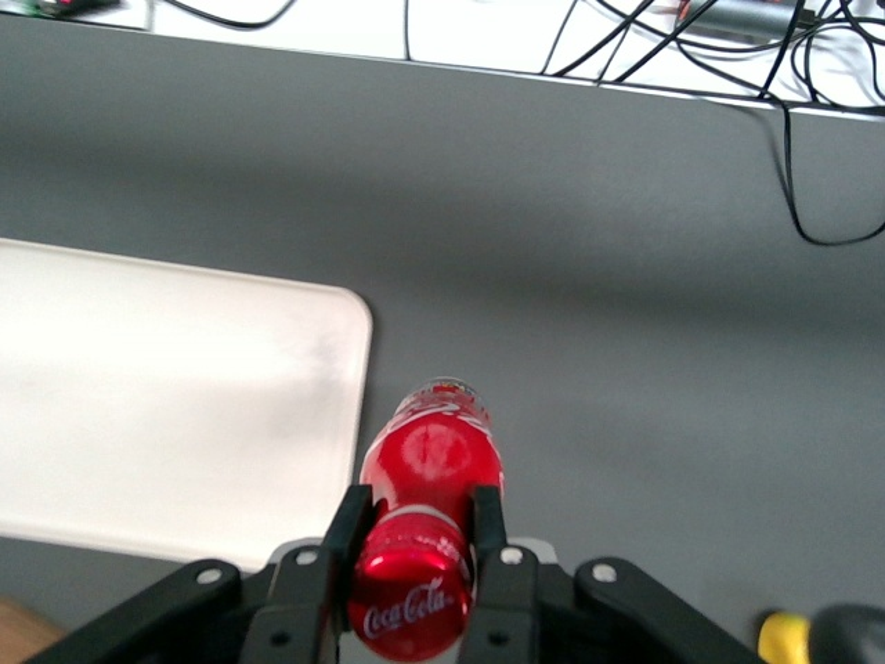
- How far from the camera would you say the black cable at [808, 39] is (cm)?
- 48.4 centimeters
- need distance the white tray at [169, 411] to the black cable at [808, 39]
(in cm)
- 67.5 centimeters
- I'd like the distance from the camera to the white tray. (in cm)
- 48.1 centimeters
